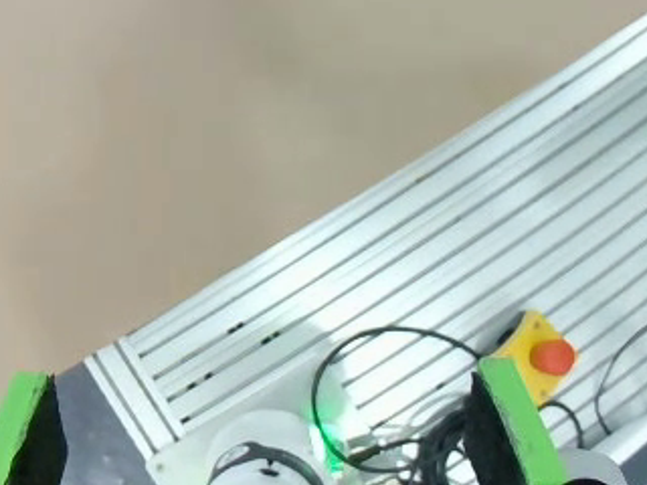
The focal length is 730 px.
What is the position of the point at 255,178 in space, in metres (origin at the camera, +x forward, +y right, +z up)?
(0.676, -0.063, 0.059)

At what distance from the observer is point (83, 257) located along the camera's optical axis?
2.207 feet

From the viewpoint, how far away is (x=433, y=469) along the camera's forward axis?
787 mm

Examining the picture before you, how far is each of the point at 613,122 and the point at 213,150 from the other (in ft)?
1.566

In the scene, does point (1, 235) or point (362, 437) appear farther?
point (362, 437)

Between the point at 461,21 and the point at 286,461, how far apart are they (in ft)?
1.478

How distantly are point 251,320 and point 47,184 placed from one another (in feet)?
0.900

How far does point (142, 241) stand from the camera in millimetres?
674

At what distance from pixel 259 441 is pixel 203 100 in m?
0.355

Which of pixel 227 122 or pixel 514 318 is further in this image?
pixel 514 318

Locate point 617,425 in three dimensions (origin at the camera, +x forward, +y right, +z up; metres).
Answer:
(0.831, 0.360, -0.226)

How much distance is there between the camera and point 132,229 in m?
0.674

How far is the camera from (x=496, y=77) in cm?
68.1

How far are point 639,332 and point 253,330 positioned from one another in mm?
461

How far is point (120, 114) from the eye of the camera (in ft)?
2.208

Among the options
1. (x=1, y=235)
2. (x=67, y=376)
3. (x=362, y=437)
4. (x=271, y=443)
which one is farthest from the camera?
(x=67, y=376)

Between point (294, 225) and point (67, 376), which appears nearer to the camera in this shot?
point (294, 225)

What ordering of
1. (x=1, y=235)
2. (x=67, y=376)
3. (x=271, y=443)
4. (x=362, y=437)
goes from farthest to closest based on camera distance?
1. (x=67, y=376)
2. (x=362, y=437)
3. (x=271, y=443)
4. (x=1, y=235)

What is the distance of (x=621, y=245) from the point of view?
2.715 ft

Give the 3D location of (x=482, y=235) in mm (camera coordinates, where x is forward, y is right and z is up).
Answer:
(821, 180, 7)

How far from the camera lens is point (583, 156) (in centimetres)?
82.2

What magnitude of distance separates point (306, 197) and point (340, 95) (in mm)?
100

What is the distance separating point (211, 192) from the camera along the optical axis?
0.676 metres
